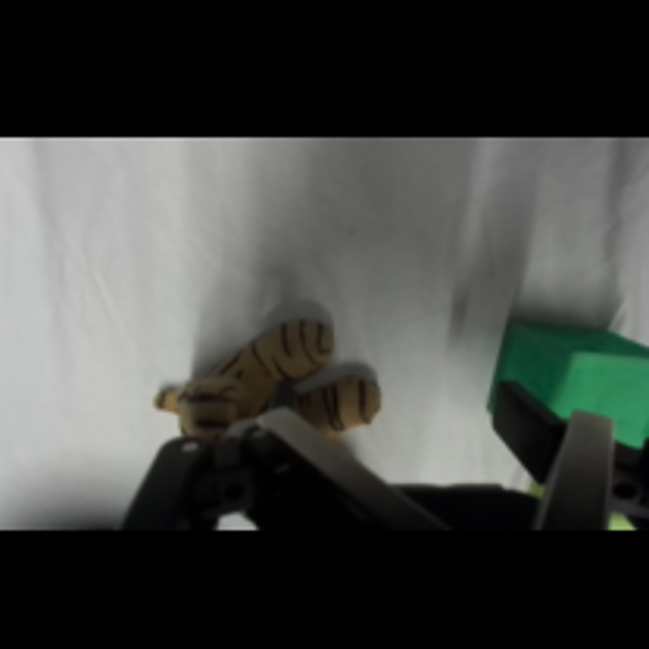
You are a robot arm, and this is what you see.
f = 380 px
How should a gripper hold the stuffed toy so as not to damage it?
Gently, with a light squeeze
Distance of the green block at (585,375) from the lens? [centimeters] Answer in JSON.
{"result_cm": 16.3}
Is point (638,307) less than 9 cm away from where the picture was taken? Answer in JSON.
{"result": false}
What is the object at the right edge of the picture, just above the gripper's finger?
It is a green, box-shaped object.
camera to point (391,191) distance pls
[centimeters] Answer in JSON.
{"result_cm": 19.2}
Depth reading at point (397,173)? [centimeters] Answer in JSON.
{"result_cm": 19.0}
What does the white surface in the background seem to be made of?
It seems to be made of wrinkled cloth.
